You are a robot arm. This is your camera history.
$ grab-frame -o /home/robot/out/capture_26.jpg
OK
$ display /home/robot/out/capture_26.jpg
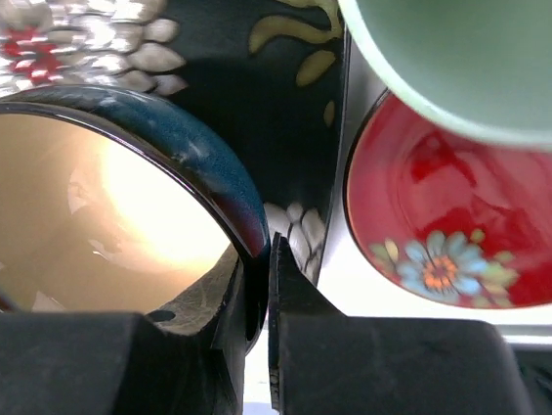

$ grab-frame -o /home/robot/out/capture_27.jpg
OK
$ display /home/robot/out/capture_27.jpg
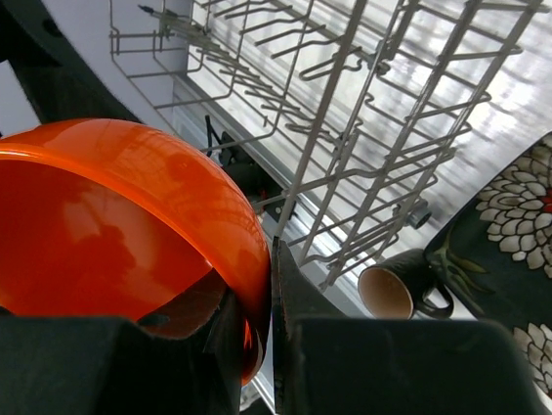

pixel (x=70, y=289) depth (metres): 0.158
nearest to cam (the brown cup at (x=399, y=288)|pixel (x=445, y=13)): pixel (x=445, y=13)
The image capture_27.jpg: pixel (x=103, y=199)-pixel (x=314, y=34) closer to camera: pixel (x=103, y=199)
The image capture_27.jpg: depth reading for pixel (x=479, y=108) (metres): 0.354
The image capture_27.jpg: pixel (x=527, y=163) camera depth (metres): 0.319
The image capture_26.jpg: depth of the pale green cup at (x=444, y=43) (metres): 0.086
